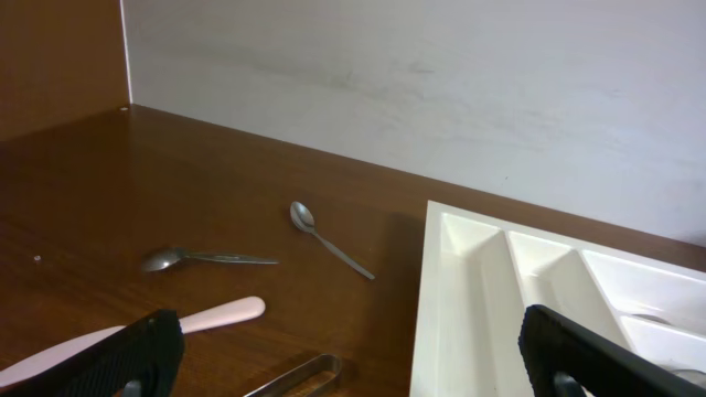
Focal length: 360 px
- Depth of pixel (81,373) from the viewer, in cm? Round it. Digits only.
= 6
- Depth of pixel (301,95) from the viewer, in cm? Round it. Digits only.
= 61
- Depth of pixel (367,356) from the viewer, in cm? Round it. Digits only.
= 29
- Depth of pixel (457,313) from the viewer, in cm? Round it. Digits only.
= 35
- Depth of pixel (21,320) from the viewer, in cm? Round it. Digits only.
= 27
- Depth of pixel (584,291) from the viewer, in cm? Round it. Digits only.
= 36
